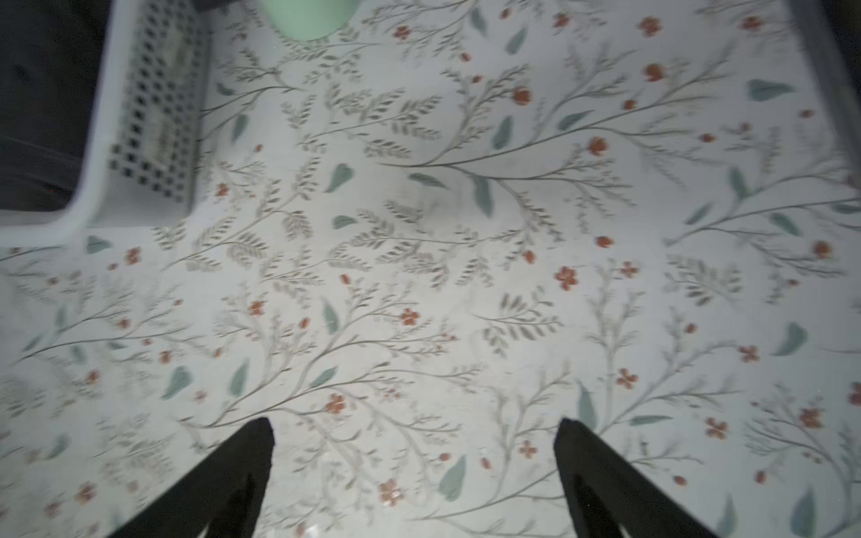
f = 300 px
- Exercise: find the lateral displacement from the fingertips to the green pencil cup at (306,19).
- Approximately 11.1 centimetres to the left.
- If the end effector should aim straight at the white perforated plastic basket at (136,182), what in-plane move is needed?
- Shift 21.6 centimetres to the left and 3.9 centimetres up.
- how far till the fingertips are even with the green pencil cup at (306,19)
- Approximately 29.1 centimetres.
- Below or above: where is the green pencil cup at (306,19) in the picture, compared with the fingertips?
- In the picture, the green pencil cup at (306,19) is above the fingertips.
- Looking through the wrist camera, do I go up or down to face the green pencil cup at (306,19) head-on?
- Up, in the image.
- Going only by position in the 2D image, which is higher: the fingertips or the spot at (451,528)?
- The fingertips are higher in the 2D image.
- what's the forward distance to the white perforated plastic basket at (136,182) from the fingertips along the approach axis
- Roughly 16.4 centimetres.
